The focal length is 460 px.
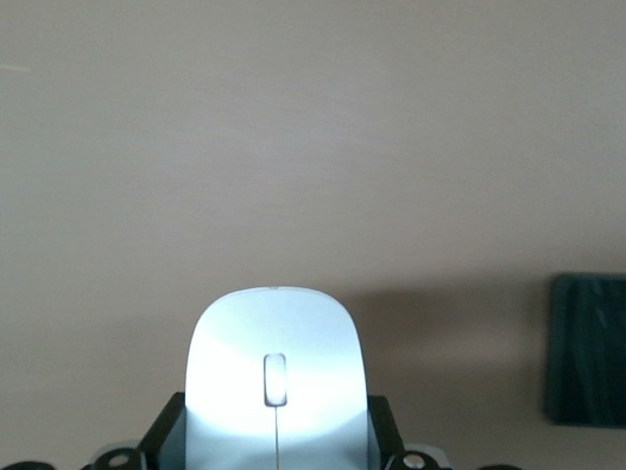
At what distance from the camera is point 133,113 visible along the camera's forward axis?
270 mm

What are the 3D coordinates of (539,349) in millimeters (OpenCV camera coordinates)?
(130, 66, 262)

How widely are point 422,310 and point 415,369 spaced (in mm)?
35

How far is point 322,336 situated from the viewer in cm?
14.4

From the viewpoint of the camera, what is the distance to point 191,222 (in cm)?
27.2

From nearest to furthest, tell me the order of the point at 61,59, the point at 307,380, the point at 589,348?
the point at 307,380 < the point at 589,348 < the point at 61,59

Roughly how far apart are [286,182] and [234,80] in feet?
0.216

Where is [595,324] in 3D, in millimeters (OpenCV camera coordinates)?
(153, 49, 249)

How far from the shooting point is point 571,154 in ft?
0.840

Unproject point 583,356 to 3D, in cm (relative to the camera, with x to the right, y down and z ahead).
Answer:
(14.8, 6.7, 25.0)

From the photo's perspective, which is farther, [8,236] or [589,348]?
[8,236]

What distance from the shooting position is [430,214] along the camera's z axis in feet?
0.863

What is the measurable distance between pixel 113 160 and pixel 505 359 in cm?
25.7

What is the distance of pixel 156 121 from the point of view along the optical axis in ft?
0.885

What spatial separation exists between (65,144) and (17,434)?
188mm

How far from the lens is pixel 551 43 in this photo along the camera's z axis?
25.3 cm

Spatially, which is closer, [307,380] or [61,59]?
[307,380]

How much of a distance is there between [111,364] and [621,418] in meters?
0.298

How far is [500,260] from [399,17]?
148 millimetres

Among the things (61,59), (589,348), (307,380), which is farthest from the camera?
(61,59)

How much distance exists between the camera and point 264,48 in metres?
0.263

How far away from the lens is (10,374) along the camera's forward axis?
28.5 cm
